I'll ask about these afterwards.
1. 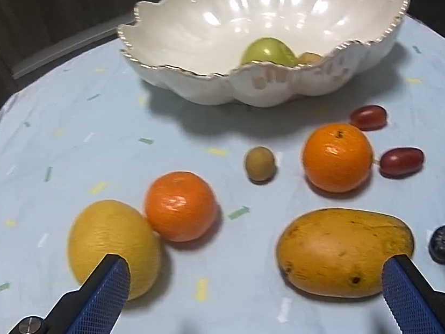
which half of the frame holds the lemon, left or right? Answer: left
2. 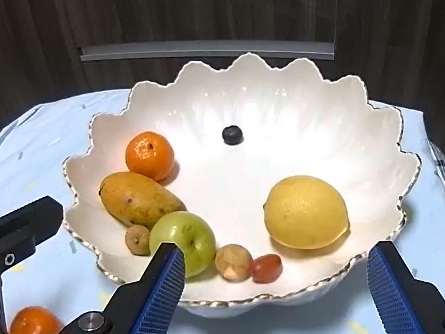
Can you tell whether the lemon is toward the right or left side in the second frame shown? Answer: right
